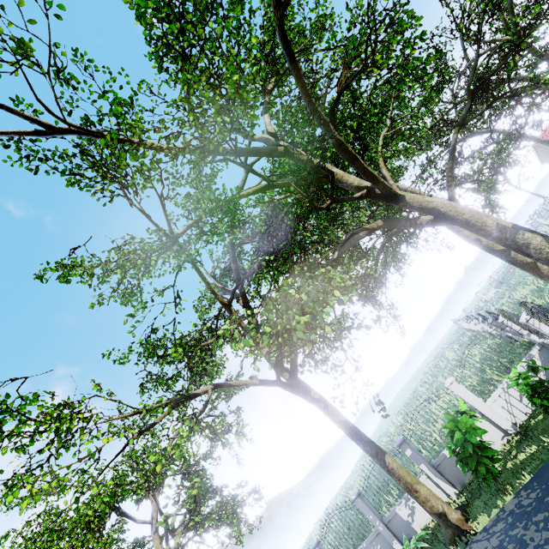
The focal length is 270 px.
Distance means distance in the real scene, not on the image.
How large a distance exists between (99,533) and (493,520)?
17.0m

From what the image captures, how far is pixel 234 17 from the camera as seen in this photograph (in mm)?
8430

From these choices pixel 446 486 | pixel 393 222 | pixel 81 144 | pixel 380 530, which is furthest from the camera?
pixel 380 530

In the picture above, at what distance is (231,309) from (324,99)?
86.9 ft

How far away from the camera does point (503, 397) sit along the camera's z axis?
1029cm

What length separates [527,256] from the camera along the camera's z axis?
6.24 m

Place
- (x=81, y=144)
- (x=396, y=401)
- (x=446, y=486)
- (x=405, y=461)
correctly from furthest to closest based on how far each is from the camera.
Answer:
(x=396, y=401), (x=405, y=461), (x=446, y=486), (x=81, y=144)

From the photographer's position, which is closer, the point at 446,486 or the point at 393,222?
the point at 393,222

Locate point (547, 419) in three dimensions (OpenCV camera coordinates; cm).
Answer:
(886, 472, 891)

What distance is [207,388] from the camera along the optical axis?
1007 cm

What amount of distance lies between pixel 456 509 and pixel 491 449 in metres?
2.92

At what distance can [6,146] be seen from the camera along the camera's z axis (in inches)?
304

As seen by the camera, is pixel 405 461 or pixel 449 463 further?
pixel 405 461

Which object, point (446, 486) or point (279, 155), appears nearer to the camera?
point (279, 155)

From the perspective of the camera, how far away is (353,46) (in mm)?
8281

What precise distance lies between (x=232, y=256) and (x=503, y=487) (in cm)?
1281

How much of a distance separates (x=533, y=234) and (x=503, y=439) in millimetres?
8442

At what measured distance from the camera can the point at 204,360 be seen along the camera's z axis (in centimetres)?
1474

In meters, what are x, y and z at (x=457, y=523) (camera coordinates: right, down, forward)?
(5.79, 7.87, 8.67)

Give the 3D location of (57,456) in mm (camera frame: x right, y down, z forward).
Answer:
(-6676, 5619, 8461)

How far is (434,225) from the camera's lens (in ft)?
24.9

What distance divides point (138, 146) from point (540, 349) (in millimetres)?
15691

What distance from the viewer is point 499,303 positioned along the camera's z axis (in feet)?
99.1
